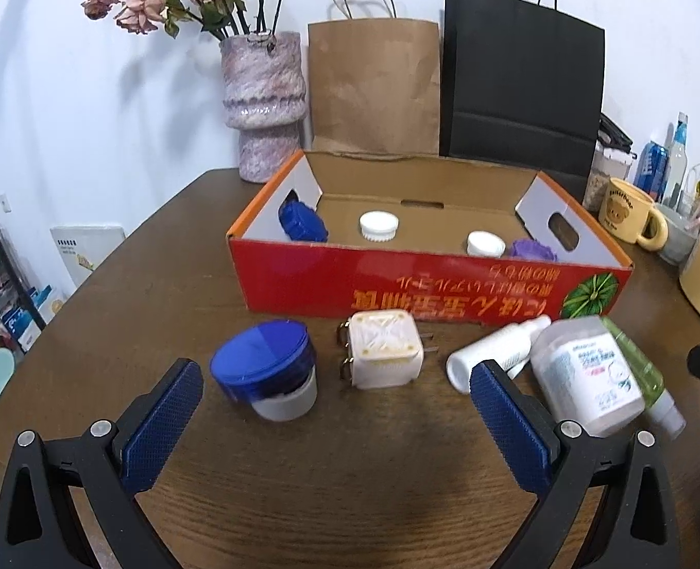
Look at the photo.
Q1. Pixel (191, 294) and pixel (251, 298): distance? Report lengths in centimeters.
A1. 7.1 cm

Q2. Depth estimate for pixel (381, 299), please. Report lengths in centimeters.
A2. 22.3 cm

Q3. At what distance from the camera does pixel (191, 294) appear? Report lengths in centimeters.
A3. 26.3 cm

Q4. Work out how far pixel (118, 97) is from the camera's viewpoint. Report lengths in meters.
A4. 0.462 m

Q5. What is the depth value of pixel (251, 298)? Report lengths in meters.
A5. 0.238 m

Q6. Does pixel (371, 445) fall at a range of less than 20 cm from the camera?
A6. yes

